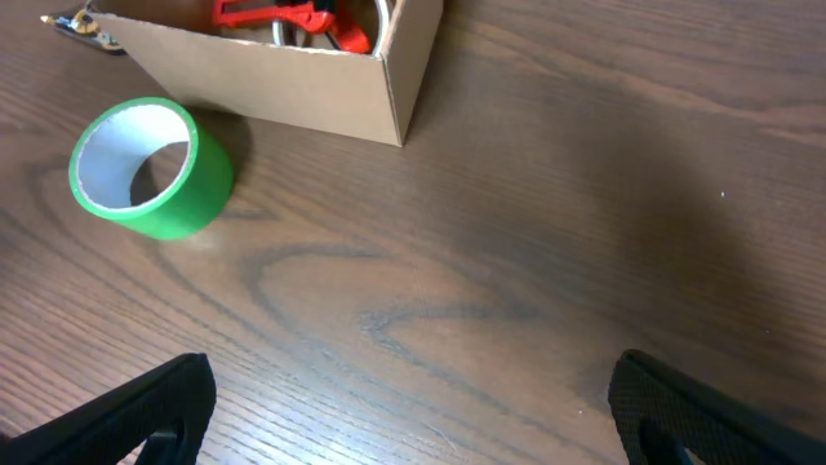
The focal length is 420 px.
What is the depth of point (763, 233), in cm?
27.5
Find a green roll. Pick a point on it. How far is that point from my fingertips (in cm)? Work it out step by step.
Where the fingertips would meet: at (408, 384), depth ≈ 9.5 cm
Green roll: at (147, 123), depth ≈ 30.2 cm
Ahead = object depth − fingertip depth = 30.2 − 9.5 = 20.7 cm
Right of the fingertips ≈ -19.0 cm
Down from the fingertips ≈ -11.3 cm
Straight-line distance = √(ahead² + right² + down²) = √(20.7² + (-19.0)² + (-11.3)²) = 30.3 cm
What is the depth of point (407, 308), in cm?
27.8
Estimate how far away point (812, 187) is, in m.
0.281
